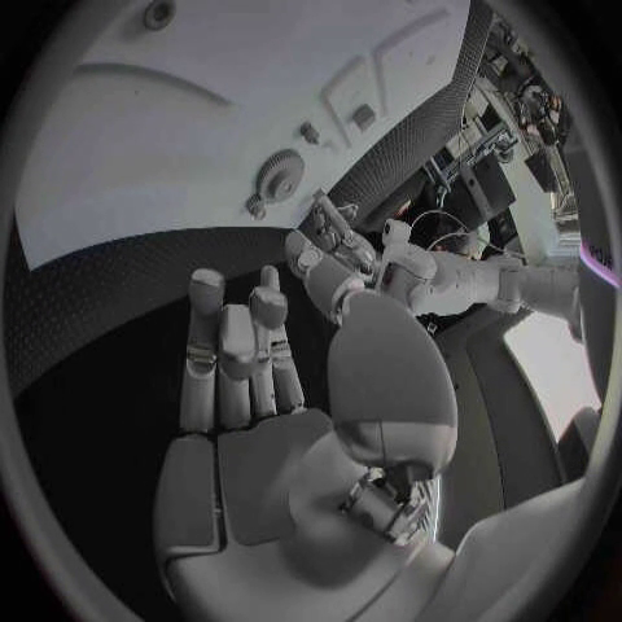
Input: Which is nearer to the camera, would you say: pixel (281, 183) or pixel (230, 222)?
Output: pixel (281, 183)
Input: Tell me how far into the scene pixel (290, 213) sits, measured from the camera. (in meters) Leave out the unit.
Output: 0.284
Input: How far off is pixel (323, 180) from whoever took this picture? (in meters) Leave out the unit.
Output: 0.255
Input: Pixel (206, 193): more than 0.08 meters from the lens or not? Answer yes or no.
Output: yes
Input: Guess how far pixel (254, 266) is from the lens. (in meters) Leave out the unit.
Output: 0.368
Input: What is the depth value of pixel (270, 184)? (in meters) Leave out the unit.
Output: 0.172
